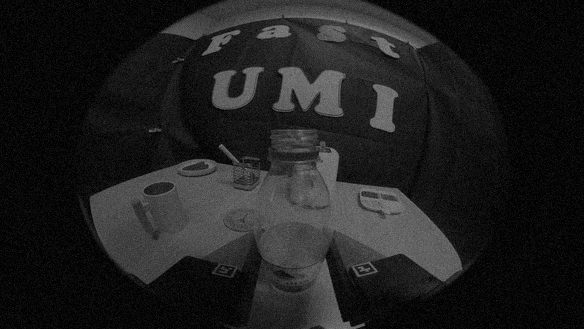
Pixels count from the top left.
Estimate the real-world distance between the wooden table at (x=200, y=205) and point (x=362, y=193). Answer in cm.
My estimate is 49.1cm.
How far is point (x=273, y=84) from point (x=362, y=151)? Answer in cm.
roughly 57.6cm
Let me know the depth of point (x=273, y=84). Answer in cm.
About 61.4cm.
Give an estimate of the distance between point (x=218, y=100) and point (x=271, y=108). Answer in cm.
Best guess: 32.8cm.
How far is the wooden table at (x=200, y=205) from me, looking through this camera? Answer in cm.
Somewhere near 32.4cm.
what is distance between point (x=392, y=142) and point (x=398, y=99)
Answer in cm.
I get 29.3cm.
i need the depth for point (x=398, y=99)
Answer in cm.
57.8cm, roughly.
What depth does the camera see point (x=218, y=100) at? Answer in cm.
Roughly 65.6cm.
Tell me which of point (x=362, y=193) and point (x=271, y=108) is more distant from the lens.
Point (x=271, y=108) is further.
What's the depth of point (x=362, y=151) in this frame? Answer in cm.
66.4cm from the camera.
